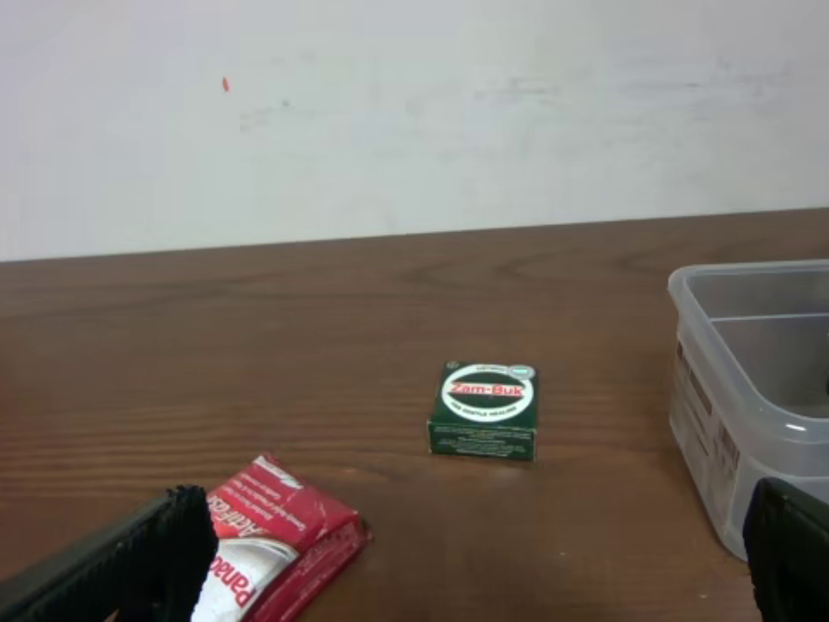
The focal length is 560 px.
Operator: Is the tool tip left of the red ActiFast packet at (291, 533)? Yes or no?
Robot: no
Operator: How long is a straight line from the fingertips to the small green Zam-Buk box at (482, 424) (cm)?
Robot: approx. 22.8 centimetres
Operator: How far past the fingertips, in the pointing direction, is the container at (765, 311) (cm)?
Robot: approx. 21.7 centimetres
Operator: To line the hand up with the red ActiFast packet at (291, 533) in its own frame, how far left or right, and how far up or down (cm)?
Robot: left: 7.7 centimetres, then down: 12.5 centimetres
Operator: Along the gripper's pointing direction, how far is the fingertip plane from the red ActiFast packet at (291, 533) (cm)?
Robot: approx. 10.9 centimetres
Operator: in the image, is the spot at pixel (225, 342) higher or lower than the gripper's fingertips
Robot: higher
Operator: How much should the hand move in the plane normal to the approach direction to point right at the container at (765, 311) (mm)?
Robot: right: 172 millimetres, then down: 68 millimetres
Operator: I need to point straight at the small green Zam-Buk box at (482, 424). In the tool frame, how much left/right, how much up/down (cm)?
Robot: right: 1.0 centimetres, then down: 12.6 centimetres
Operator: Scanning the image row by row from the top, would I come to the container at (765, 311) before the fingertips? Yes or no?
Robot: yes
